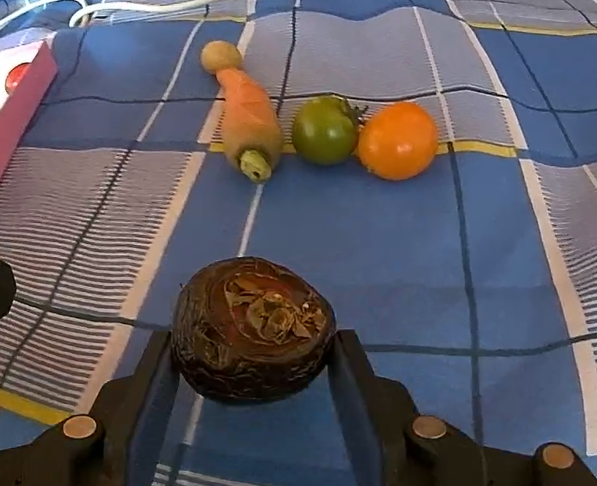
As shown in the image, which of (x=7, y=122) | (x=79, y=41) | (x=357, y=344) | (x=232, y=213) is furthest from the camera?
(x=79, y=41)

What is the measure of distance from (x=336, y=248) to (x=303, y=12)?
22.2cm

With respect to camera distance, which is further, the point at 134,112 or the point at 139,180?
the point at 134,112

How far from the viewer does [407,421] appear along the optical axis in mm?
82

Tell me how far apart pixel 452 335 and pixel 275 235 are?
82 mm

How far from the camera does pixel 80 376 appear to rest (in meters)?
0.15

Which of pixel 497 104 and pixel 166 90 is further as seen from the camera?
pixel 166 90

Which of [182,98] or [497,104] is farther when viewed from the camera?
[182,98]

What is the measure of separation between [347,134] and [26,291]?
16.1 cm

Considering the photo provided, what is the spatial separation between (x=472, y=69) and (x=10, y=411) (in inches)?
11.81

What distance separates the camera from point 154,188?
21.2 centimetres

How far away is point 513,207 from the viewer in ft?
0.61

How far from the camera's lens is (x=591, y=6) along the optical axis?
0.32 meters

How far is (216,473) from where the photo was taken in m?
0.13

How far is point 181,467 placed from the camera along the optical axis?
127mm

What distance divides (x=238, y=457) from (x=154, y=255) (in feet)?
0.31

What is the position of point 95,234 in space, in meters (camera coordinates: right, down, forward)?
(-0.094, -0.003, 0.194)

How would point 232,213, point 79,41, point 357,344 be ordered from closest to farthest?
1. point 357,344
2. point 232,213
3. point 79,41

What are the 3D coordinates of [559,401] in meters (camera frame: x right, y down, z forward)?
(0.089, 0.054, 0.127)

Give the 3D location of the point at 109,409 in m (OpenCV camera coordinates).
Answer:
(-0.037, 0.034, 0.081)

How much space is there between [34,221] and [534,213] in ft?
0.79

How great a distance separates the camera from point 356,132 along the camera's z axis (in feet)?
0.66

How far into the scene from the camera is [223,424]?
13.6cm
